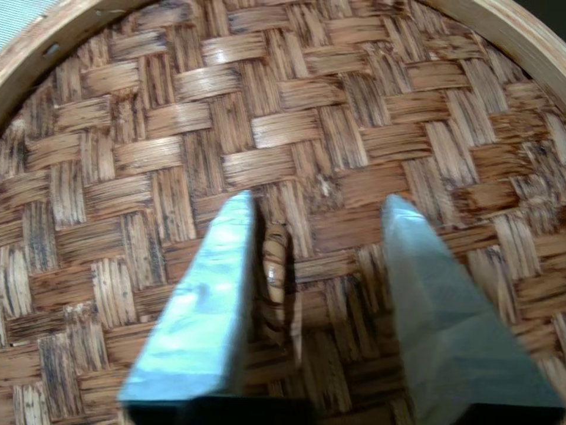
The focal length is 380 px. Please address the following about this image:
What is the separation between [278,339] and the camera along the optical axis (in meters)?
0.125

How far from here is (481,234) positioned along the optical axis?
13.1cm

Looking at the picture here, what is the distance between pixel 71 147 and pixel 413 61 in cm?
13.1

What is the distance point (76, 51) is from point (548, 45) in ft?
0.582

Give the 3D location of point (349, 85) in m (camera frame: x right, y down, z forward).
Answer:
(0.025, -0.046, 0.139)

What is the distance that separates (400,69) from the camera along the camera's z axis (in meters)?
0.141

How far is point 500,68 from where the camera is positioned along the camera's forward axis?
14.5 cm

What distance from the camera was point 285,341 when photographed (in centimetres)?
12.5

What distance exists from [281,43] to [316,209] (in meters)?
0.064

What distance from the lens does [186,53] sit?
0.143m

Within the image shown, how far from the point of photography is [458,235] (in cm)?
13.1

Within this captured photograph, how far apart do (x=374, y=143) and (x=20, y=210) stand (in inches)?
5.06

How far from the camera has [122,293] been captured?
0.419ft

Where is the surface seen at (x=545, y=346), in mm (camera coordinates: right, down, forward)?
(90, 46, 128)

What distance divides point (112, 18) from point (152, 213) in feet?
0.264

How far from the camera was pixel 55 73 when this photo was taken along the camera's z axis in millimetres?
146

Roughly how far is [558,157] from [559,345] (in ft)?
0.223

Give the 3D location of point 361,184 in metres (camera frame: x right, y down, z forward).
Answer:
(0.028, -0.010, 0.132)
